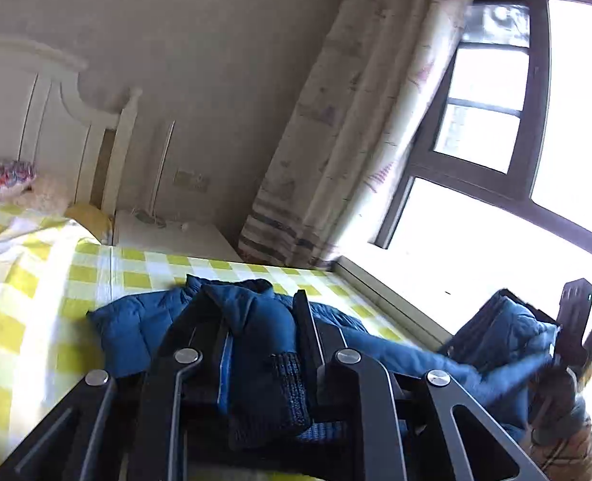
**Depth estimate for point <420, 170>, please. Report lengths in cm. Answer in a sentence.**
The depth of point <420, 170> is 120.5 cm.

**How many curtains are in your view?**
There is one curtain in view.

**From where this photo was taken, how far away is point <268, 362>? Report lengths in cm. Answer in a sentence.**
Measured from the camera, point <268, 362> is 8.9 cm away.

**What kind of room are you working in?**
A bedroom

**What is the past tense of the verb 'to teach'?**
The past tense of 'to teach' is 'taught'.

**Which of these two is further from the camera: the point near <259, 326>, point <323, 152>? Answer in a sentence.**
Ranking the point near <259, 326> and point <323, 152> by depth, the farther comes out as point <323, 152>.

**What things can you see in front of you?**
I can see a dark blue garment, a bed with a yellow and white checked cover, a pale headboard, a patterned curtain, a window and black gripper parts.

